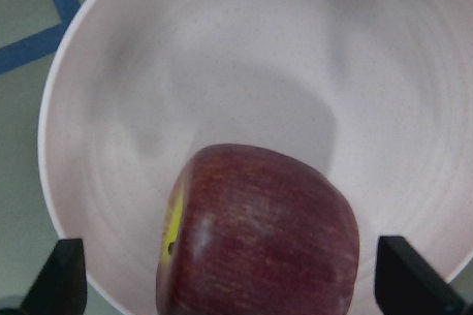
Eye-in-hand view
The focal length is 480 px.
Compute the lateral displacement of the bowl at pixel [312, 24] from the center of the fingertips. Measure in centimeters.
That's 3.6 centimeters right.
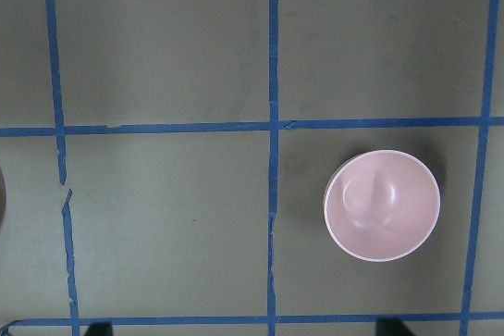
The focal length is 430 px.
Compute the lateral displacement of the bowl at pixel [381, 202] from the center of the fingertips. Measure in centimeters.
That's 18.4 centimeters right.
